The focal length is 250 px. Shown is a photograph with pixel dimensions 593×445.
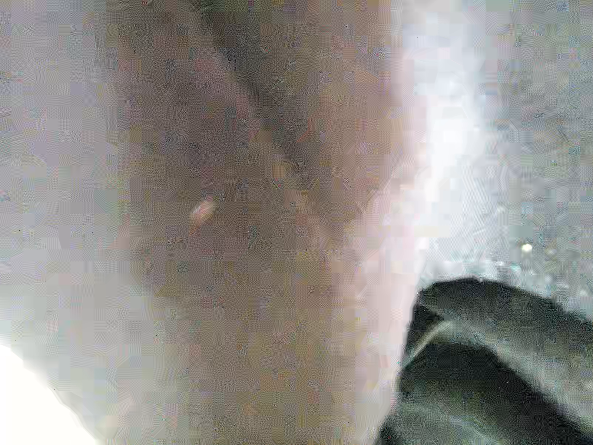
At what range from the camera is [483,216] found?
0.193 ft

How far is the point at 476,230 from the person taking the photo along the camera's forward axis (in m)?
0.060

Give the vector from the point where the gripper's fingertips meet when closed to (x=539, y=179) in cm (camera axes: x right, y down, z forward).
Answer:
(4.6, -5.8, -4.4)

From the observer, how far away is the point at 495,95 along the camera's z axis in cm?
4.8

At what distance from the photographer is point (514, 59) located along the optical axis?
0.144 ft

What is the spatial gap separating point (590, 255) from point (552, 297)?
0.038 ft

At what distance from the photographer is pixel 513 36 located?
43mm

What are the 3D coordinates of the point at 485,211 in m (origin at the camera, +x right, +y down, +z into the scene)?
(0.048, -0.003, 0.058)

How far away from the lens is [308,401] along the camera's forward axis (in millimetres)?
57

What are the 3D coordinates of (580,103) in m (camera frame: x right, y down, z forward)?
(0.056, -0.022, 0.042)

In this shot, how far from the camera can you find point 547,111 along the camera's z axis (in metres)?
0.046

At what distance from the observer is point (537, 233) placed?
54 mm

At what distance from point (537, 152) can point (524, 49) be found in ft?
0.066

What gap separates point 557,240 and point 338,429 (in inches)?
2.59

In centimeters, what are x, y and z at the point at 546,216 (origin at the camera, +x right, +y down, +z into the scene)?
(5.9, -0.1, 5.3)

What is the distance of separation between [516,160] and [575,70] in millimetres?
18

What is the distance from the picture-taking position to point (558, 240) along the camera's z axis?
0.171ft

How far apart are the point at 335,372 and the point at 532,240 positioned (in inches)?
2.26
